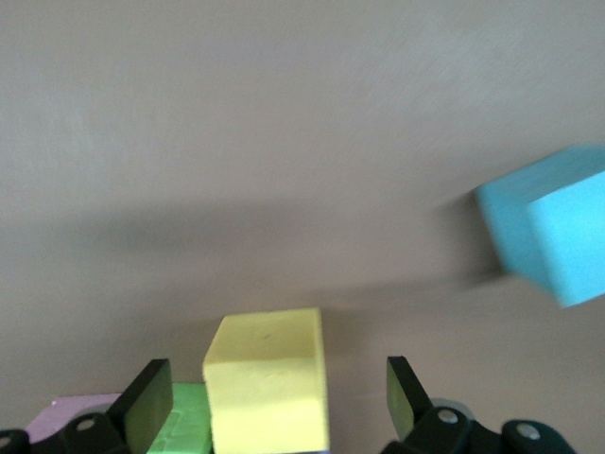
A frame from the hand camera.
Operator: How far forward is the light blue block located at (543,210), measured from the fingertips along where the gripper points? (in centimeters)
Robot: 1.8
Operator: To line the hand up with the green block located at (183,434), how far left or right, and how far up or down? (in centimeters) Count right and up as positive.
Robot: [-5.9, -6.4]
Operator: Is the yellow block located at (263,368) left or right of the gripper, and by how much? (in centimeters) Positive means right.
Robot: -1.0
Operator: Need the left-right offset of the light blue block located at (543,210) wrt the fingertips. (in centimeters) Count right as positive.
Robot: +12.6
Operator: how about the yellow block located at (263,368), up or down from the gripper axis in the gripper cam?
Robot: down
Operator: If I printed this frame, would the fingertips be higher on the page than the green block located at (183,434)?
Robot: yes
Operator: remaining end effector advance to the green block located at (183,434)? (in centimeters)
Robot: 4.0
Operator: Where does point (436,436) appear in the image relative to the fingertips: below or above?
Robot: below
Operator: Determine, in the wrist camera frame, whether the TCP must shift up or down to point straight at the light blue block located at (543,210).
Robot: up
